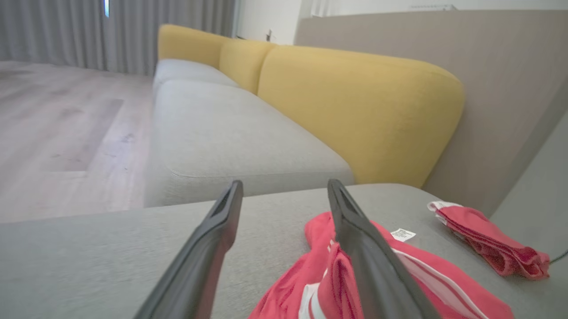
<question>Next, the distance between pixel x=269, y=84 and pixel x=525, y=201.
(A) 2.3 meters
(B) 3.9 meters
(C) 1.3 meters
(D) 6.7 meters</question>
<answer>C</answer>
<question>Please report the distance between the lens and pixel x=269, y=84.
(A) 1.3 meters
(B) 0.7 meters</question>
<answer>A</answer>
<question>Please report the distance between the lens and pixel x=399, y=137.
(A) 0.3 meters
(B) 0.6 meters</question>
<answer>B</answer>
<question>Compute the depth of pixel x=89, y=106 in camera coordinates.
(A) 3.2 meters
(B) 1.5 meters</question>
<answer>B</answer>
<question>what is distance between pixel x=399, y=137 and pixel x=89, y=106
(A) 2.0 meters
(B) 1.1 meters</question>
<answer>A</answer>
